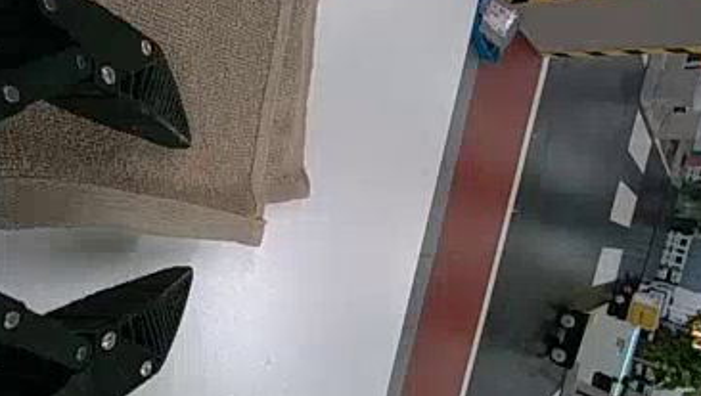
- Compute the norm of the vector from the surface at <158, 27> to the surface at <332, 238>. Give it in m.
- 0.173 m
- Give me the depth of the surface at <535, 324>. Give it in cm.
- 397.7 cm
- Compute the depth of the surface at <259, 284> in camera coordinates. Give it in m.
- 0.259 m
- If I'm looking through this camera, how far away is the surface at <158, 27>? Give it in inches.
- 7.8 in
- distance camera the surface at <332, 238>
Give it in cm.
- 30.3 cm
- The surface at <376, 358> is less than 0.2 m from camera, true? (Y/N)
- N
